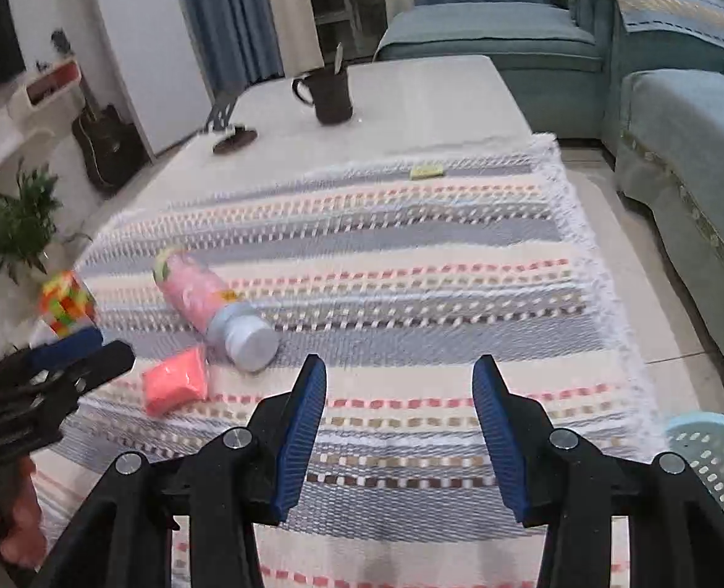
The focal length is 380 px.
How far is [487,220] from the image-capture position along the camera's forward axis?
13.99 inches

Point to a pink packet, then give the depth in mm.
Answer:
[176,380], 273 mm

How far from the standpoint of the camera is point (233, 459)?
0.252 feet

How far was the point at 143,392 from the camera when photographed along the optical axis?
0.300 meters

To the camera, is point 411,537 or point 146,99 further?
point 146,99

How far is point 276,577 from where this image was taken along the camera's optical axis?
0.182 metres

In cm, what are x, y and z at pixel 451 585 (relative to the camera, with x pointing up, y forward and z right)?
(-16.2, 16.1, 4.4)

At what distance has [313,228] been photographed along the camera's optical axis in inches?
15.94

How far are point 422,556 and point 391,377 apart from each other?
0.126 metres

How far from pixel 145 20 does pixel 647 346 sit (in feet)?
7.986

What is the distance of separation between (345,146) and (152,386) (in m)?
0.434

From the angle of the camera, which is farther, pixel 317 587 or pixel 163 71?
pixel 163 71

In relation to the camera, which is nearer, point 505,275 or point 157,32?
point 505,275

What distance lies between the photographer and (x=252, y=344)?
0.897ft

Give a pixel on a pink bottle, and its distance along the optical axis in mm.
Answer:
[206,306], 289 mm

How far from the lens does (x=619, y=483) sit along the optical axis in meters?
0.062

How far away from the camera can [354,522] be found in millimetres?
200

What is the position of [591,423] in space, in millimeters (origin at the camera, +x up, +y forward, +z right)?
(-86, 203, 145)

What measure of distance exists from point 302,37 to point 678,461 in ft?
7.701
